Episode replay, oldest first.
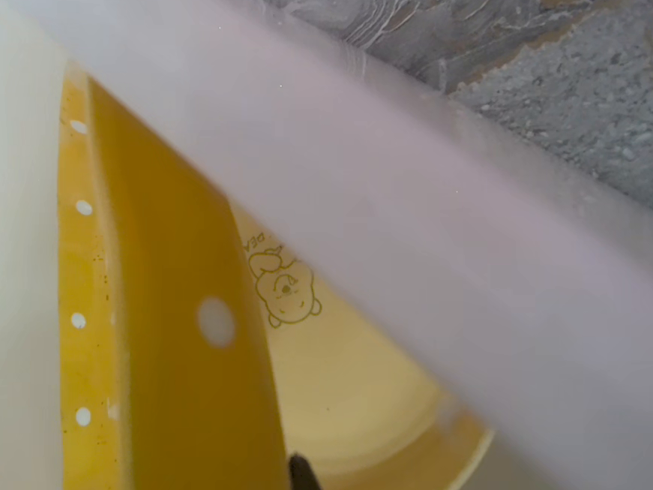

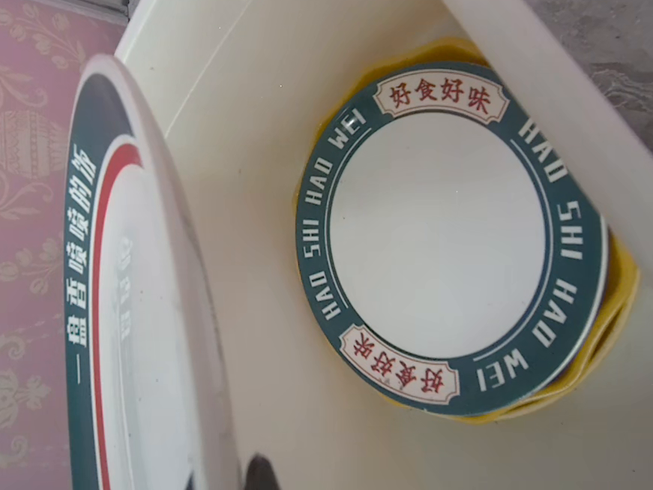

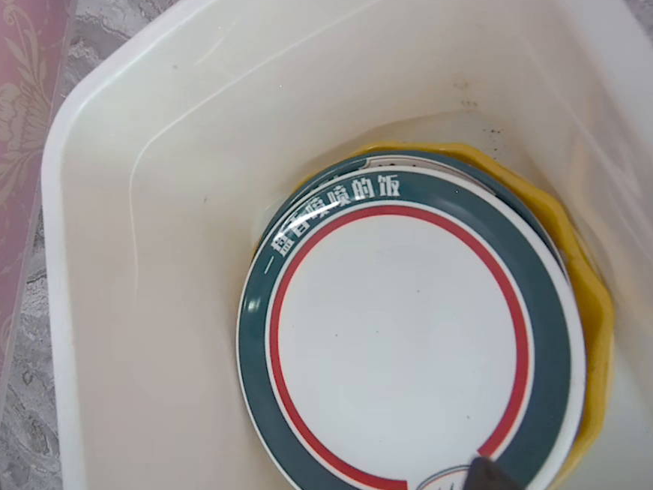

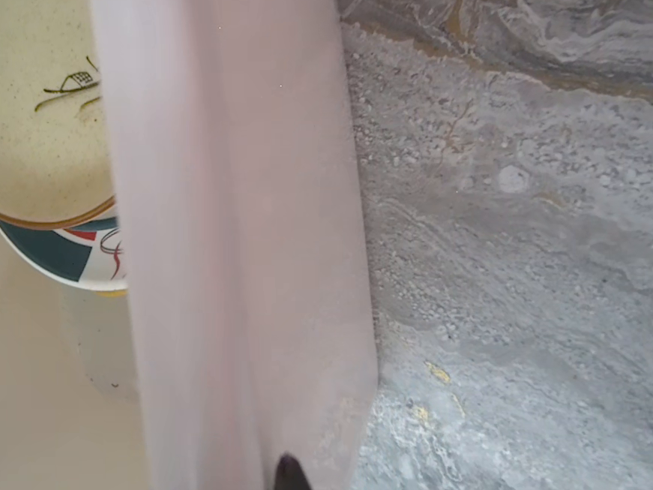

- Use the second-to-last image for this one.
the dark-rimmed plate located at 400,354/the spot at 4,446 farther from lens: The spot at 4,446
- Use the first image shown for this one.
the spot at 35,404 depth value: 0.230 m
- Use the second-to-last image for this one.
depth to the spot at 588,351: 0.267 m
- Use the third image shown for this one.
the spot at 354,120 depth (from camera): 0.314 m
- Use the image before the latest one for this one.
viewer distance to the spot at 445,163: 0.294 m
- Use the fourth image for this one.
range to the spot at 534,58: 0.206 m
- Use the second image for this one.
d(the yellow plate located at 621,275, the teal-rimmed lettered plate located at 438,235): 0.083 m
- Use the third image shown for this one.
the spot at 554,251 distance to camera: 0.269 m
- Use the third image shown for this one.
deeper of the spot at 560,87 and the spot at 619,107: The spot at 560,87
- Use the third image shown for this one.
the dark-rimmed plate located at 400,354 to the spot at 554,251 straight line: 0.090 m
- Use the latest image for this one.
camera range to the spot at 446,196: 0.224 m
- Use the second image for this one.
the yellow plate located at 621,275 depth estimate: 0.246 m
